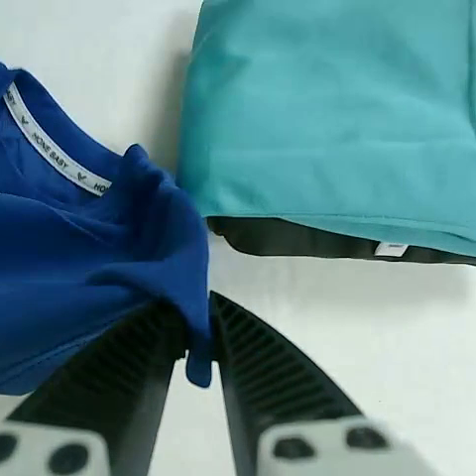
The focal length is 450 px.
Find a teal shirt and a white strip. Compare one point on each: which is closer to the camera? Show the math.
Teal shirt: pixel (369, 119), depth: about 19.9 cm
White strip: pixel (69, 169), depth: about 24.3 cm
Depths: 19.9 < 24.3
Closer to the camera: teal shirt
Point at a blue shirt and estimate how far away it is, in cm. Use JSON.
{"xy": [37, 235], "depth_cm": 21.8}
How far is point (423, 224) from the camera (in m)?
0.190
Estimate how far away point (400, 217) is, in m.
0.188
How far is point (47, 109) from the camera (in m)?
0.246
